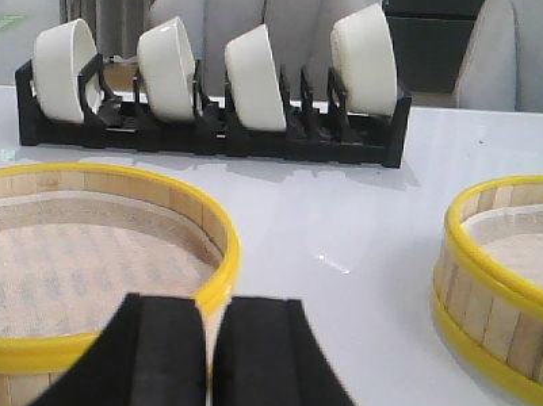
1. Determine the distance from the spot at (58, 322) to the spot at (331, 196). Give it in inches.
~12.8 in
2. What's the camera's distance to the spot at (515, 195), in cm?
Maybe 53.1 cm.
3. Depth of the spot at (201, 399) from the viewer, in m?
Roughly 0.087 m.
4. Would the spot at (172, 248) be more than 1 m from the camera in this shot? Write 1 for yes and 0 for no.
0
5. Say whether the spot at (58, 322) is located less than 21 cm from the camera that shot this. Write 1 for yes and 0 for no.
0
